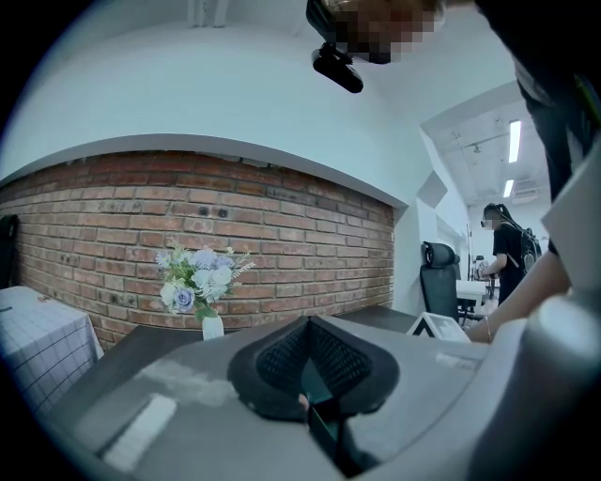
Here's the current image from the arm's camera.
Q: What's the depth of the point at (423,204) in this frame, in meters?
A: approximately 0.815 m
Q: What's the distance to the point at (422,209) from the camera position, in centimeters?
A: approximately 78.9 cm
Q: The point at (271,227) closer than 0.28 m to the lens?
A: no
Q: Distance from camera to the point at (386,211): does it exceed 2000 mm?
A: no
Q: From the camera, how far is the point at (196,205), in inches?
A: approximately 17.0 in
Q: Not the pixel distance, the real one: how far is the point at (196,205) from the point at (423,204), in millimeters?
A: approximately 1312 mm
